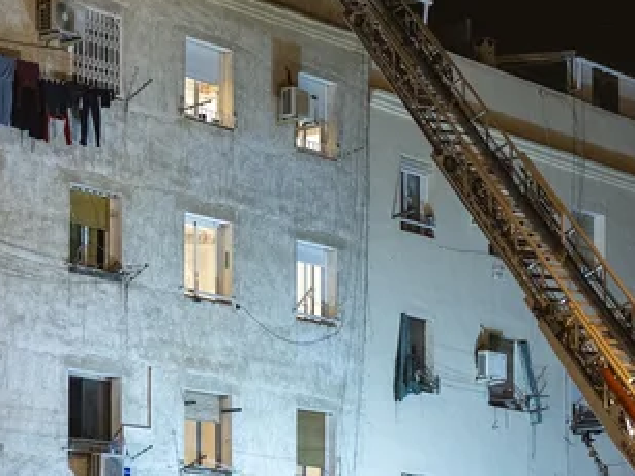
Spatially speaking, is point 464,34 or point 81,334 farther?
point 464,34

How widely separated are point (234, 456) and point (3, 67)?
7363 millimetres

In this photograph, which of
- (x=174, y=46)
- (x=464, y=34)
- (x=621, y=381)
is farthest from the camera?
(x=464, y=34)

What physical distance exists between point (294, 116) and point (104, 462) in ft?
22.7

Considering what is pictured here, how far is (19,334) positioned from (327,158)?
25.5ft

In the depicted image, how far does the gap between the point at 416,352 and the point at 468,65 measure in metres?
5.38

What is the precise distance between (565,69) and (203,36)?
12.7 meters

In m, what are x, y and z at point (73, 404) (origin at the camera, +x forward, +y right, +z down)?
(31.96, -3.50, 2.39)

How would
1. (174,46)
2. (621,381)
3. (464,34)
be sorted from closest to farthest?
(621,381) → (174,46) → (464,34)

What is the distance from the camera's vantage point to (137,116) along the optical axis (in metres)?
33.1

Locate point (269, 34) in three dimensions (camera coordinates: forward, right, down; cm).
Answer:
(3587, -77, -328)

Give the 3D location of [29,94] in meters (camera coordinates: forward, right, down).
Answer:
(31.03, -4.01, -2.01)

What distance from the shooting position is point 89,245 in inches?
1277

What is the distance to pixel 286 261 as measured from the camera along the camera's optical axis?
35.7 meters

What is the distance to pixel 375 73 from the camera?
38.3 metres

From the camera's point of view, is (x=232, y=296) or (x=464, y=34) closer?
(x=232, y=296)

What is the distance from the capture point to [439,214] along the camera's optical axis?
3937 cm

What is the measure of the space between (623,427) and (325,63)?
34.4ft

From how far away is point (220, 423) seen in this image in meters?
34.3

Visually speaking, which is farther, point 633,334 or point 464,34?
point 464,34

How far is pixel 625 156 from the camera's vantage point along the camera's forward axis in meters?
44.9

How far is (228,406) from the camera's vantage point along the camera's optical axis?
3430cm

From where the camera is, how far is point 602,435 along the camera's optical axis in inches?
1687
